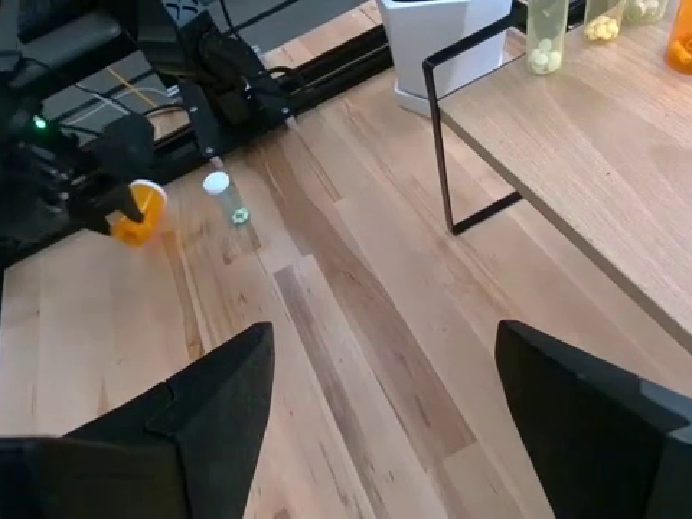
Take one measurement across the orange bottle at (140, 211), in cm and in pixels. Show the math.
Physical size: about 7.4 cm
Opposite edges: (127, 244), (153, 183)
Size in pixels = sqrt((153 - 127)^2 + (244 - 183)^2) = 66 px
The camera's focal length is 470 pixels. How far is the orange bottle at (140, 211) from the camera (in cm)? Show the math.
Depth = focal length * physical size / size in pixels = 470 * 7.4 / 66 = 52.7 cm
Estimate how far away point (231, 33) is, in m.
0.533
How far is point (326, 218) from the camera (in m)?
0.489
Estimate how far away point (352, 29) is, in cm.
68.8
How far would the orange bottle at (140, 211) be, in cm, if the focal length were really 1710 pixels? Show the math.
Depth = focal length * physical size / size in pixels = 1710 * 7.4 / 66 = 191.7 cm
